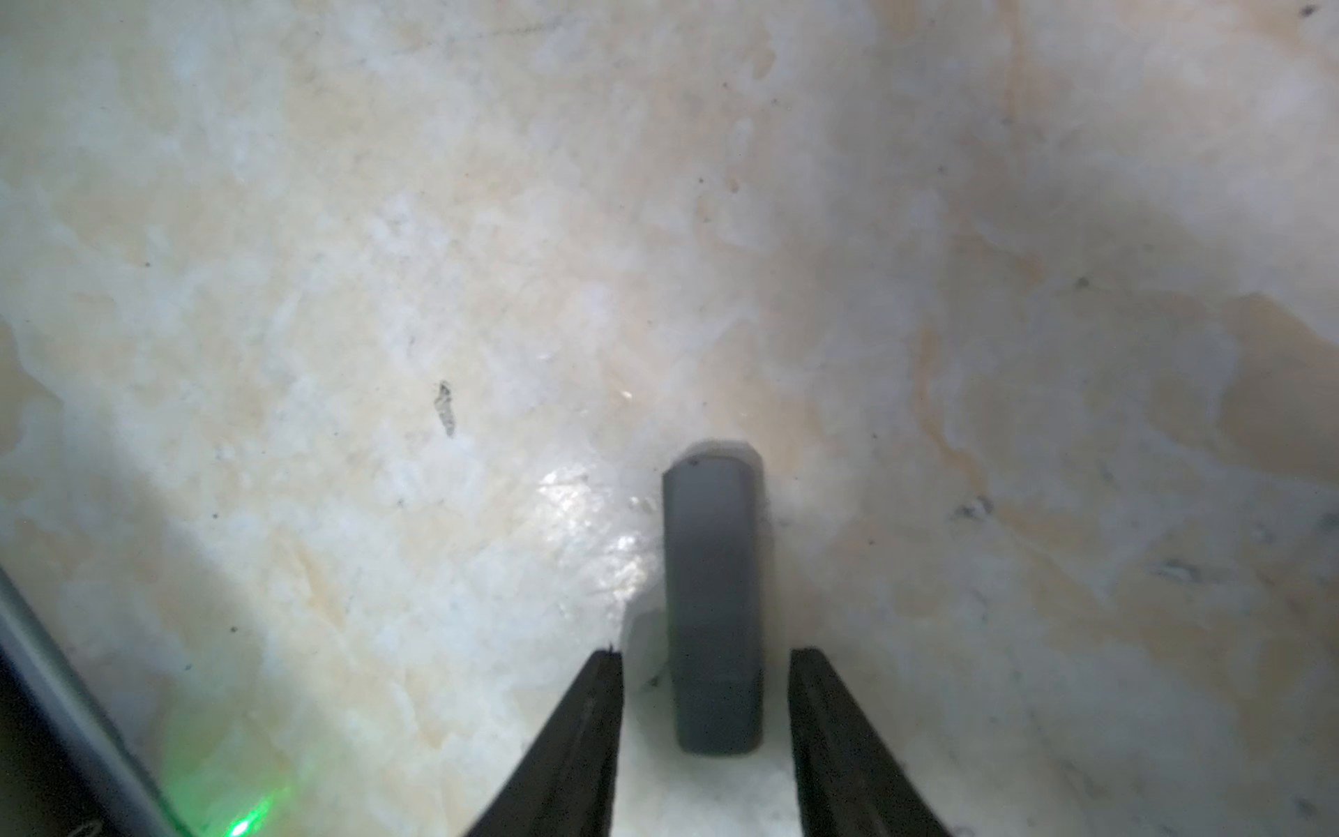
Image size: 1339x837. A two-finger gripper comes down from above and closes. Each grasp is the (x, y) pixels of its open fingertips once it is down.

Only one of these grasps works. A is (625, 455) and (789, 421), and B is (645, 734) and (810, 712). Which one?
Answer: B

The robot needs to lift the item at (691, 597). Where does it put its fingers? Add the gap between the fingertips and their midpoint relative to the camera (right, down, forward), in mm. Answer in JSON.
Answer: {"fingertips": [[693, 767], [732, 422]], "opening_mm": 66, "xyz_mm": [6, 35, 95]}

